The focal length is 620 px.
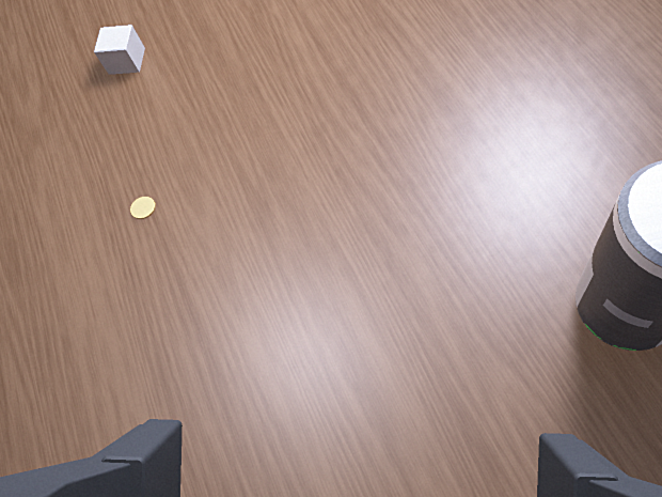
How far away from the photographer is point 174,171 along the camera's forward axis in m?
0.511

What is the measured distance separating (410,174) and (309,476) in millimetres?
228

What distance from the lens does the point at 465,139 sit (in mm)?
481

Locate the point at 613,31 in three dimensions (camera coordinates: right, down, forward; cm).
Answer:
(23.4, -18.0, 50.6)

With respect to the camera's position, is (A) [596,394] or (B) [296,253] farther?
(B) [296,253]

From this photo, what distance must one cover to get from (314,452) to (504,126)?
0.919ft

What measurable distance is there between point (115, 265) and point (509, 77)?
344 millimetres

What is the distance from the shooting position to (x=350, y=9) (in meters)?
0.564

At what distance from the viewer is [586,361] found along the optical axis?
39.0 centimetres

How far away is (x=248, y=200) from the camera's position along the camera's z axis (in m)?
0.487

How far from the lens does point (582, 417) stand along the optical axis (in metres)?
0.375

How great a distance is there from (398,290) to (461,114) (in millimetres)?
158

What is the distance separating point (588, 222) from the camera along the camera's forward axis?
433mm

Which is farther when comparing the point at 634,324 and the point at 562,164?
the point at 562,164

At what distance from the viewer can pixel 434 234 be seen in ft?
1.469

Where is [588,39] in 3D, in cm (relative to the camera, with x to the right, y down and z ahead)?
(21.3, -17.3, 50.7)

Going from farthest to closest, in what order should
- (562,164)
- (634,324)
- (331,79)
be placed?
(331,79) → (562,164) → (634,324)
